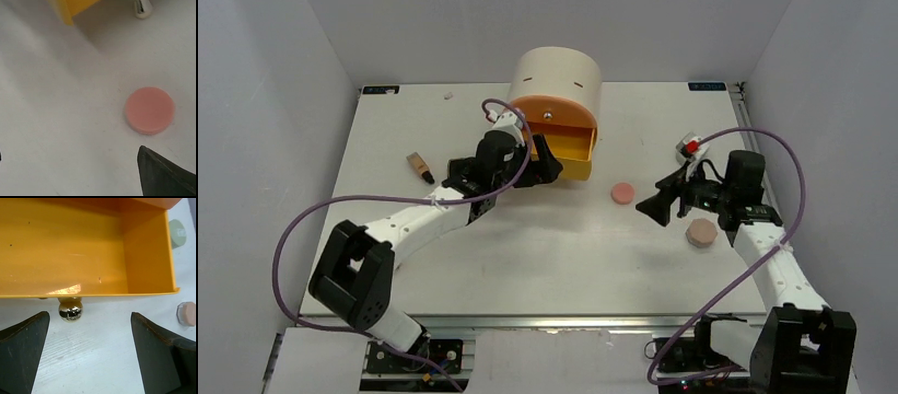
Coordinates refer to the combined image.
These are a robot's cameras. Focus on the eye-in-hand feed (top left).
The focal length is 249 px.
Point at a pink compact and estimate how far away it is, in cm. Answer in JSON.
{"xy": [149, 109], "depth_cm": 28.5}
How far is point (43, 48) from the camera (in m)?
0.362
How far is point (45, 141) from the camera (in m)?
0.318
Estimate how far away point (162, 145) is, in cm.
28.5
